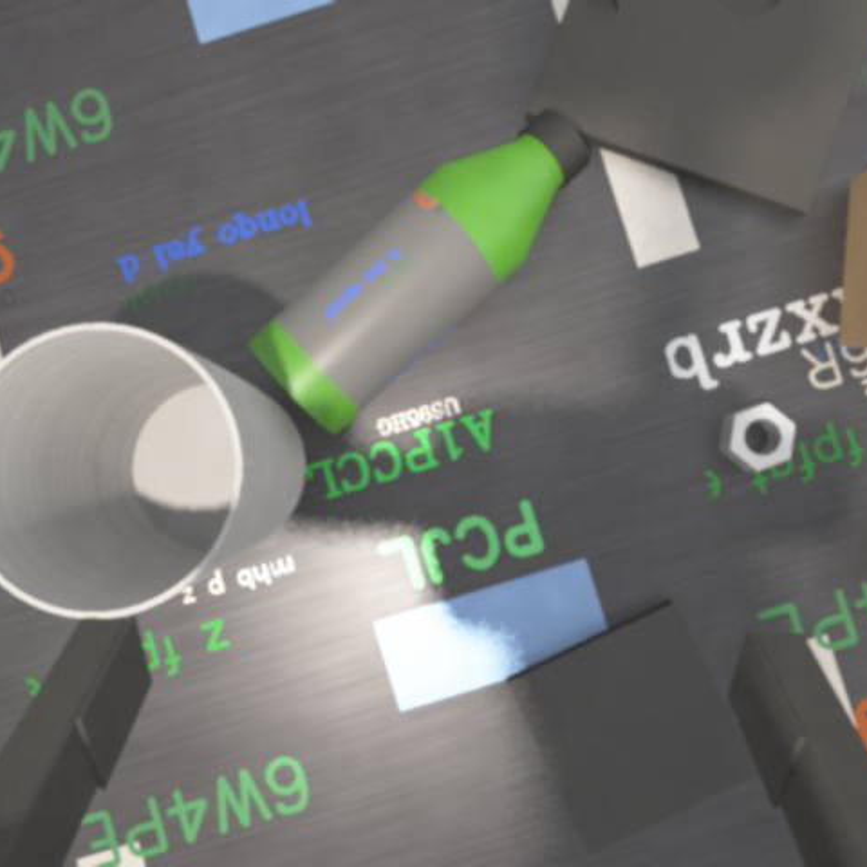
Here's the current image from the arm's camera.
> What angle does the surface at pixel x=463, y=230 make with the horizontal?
11 deg
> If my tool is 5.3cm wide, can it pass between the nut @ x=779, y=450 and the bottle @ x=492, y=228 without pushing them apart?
yes
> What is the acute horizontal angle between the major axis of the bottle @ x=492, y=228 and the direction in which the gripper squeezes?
44 deg
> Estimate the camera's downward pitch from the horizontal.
88 deg
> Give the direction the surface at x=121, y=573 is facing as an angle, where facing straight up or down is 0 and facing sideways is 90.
88 deg
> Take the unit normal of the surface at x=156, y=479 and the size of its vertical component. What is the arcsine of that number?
90 deg
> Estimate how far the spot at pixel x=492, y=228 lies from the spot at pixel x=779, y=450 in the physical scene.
15.6cm
